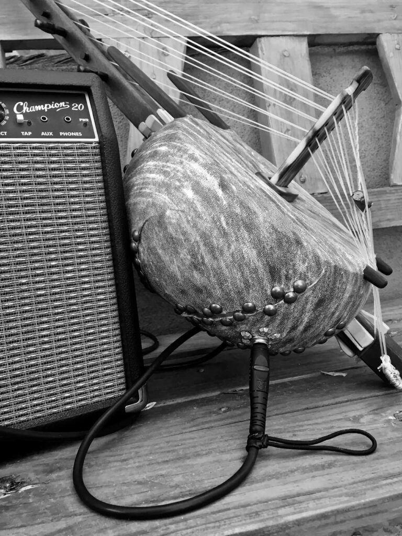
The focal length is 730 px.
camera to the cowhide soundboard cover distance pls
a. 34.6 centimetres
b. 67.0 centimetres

b. 67.0 centimetres

